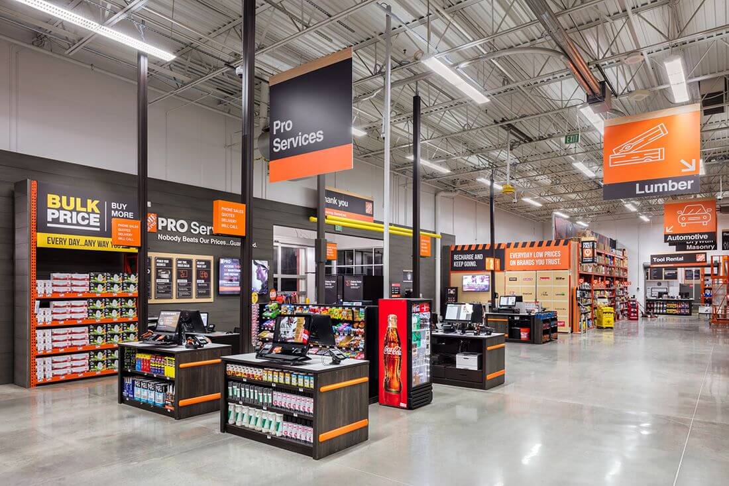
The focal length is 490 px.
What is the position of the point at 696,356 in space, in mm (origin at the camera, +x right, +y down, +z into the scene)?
(7766, 2648, 11344)

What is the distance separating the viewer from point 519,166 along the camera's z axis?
18.6 meters

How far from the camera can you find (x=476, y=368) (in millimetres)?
7766

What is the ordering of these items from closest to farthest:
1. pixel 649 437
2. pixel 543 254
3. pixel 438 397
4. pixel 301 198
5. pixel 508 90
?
pixel 649 437, pixel 438 397, pixel 508 90, pixel 301 198, pixel 543 254

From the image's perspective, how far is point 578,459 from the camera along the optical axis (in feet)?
14.9

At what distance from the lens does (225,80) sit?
35.1ft

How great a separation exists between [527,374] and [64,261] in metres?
8.53

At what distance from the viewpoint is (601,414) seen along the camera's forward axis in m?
6.14

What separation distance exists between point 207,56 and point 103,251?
4.42m

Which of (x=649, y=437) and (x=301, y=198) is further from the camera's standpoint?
(x=301, y=198)

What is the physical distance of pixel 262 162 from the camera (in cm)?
1236

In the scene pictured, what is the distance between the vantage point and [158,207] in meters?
10.2

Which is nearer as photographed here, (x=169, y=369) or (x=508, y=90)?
(x=169, y=369)

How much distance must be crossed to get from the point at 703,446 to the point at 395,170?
13.5 meters

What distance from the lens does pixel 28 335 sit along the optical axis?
24.8ft

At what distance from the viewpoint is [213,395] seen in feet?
20.1

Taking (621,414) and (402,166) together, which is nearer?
(621,414)

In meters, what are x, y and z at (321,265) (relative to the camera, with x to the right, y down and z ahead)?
(-0.90, 0.48, 10.27)

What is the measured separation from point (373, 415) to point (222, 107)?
8.73m

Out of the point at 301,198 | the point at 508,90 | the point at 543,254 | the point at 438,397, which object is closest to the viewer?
the point at 438,397

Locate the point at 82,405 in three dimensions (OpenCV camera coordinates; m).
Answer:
(-3.75, 2.16, 6.45)

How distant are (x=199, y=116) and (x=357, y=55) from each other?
13.5 ft

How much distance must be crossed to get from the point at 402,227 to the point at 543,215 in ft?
47.0
